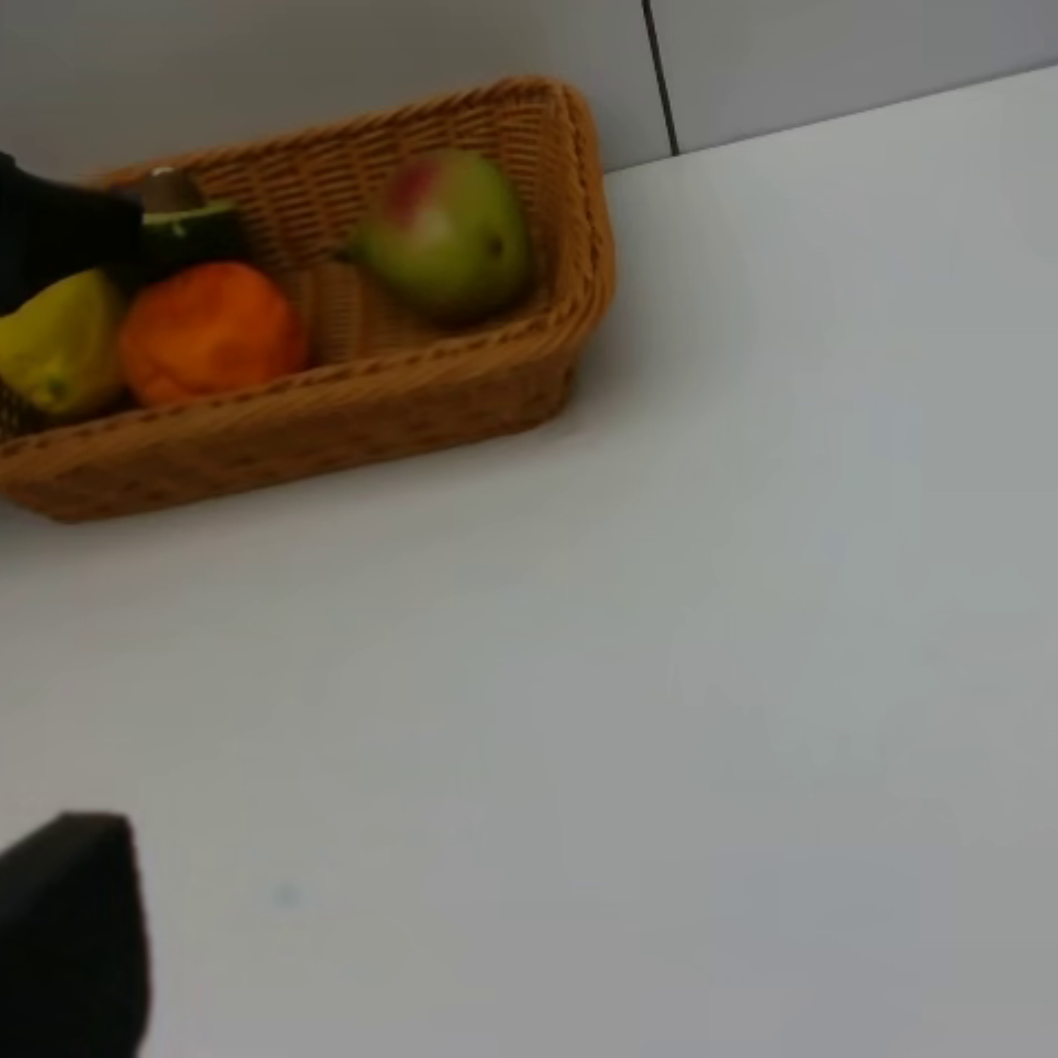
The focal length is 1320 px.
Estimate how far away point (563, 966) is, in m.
0.40
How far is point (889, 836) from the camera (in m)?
0.40
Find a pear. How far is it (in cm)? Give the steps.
Location: (446, 241)
Edges: (388, 182), (522, 294)
Span in the image = √((522 - 388)² + (294 - 182)²) = 175 px
Real span ≈ 7.1 cm
Distance from the camera = focal length × real span / span in the image = 1320 × 7.1 / 175 = 53.6 cm
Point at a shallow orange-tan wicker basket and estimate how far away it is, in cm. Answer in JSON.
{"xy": [397, 386], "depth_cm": 49.4}
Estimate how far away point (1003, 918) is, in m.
0.38
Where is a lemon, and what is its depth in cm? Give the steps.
Location: (54, 353)
Edges: (9, 385), (121, 322)
Span in the image = √((121 - 9)² + (385 - 322)²) = 129 px
Real span ≈ 5.2 cm
Distance from the camera = focal length × real span / span in the image = 1320 × 5.2 / 129 = 53.2 cm
